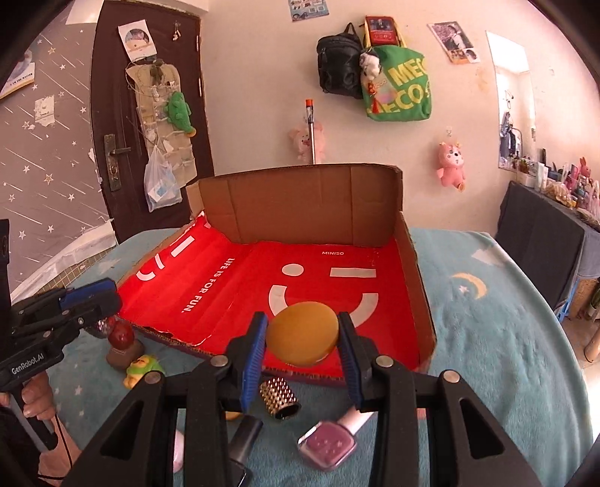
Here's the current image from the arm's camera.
Question: In this picture, how far from the camera is point (396,278)? Report lengths in millimeters.
Answer: 271 millimetres

Question: In this picture, how far from the camera is point (314,251)? Report lengths in millimeters.
Answer: 377 millimetres

Question: In this picture, how far from the camera is point (194,90)? Report lengths in millimeters.
Answer: 1012 millimetres

Question: In this picture, how far from the camera is point (260,336)? Report lengths in millimeters.
Answer: 97 millimetres

Question: In this picture, how far from the camera is point (167,184)? Report lengths in millimeters.
Answer: 900 millimetres

Question: In this picture, how far from the camera is point (357,360)? Report lengths in millimeters.
Answer: 78 millimetres

